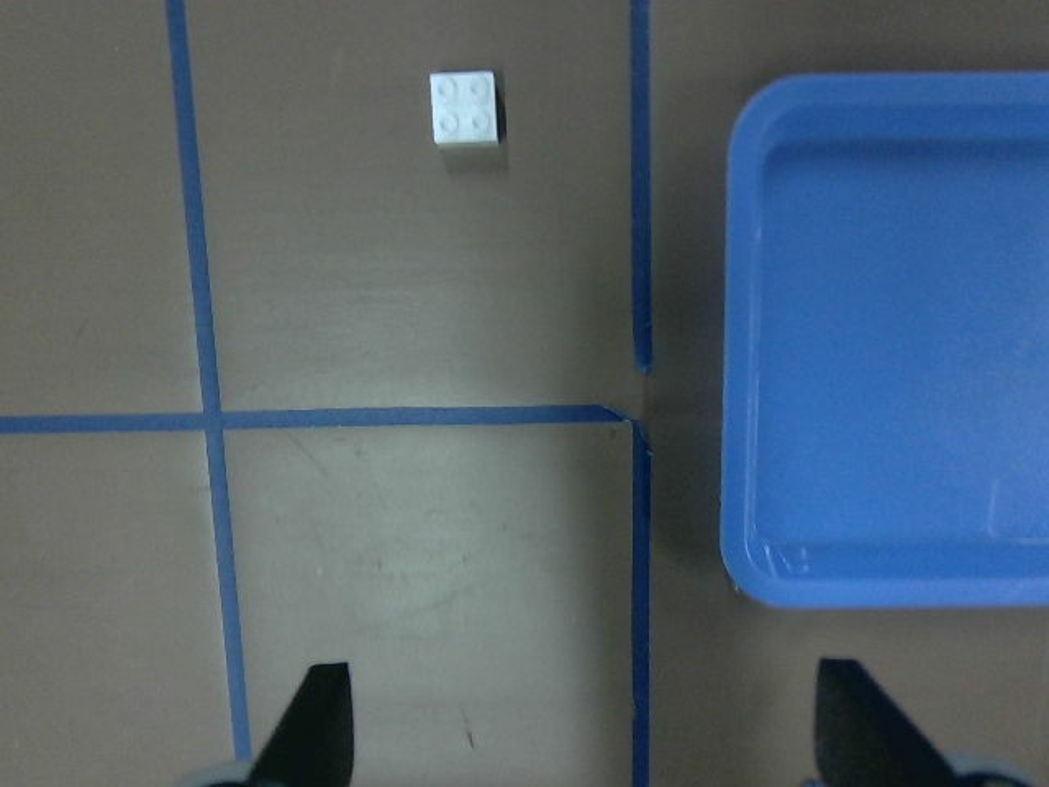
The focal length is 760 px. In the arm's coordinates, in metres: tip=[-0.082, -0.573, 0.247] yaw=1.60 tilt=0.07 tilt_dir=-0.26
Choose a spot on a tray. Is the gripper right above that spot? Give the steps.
Tray: pixel (887, 458)
Going straight down, the gripper lands at: (561, 421)
Gap right in the picture ≈ 0.175 m
Gap up in the picture ≈ -0.022 m
Picture right, in the arm's axes = (cos(yaw), sin(yaw)) = (cos(1.60), sin(1.60)) = (-0.029, 1.000)
Picture up, in the arm's axes = (-sin(yaw), cos(yaw)) = (-1.000, -0.029)
Move = gap right × picture right + gap up × picture up = 0.175 × (-0.029, 1.000) + (-0.022) × (-1.000, -0.029) = (0.017, 0.176) m
New position = tip + move = (-0.082, -0.573) + (0.017, 0.176) = (-0.065, -0.397) m
Distance to move = √(0.017² + 0.176²) = 0.177 m
Lined up (within 0.02 m)? 0.177 ≥ 0.02, so no
